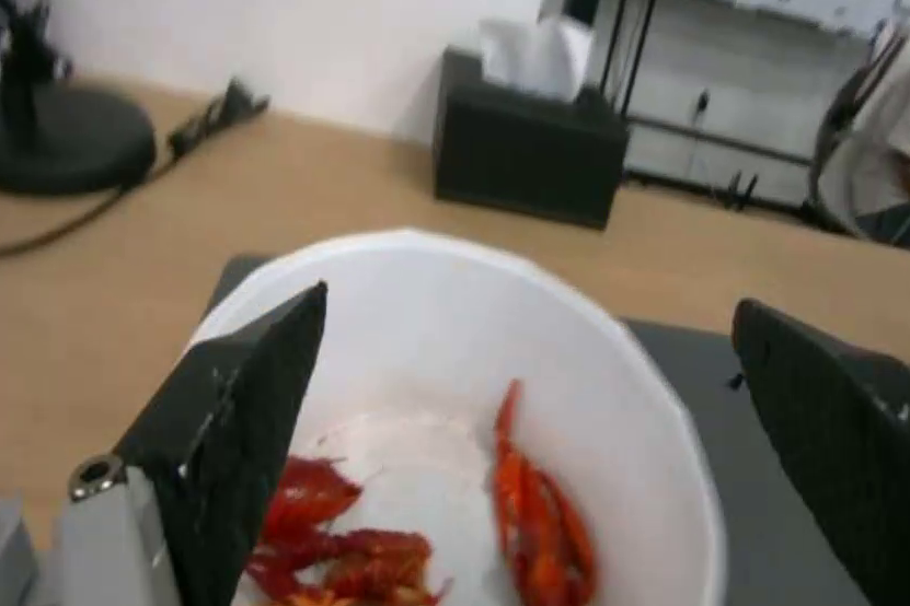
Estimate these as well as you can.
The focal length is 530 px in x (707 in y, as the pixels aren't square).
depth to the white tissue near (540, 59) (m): 0.568
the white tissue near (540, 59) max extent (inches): 4.6
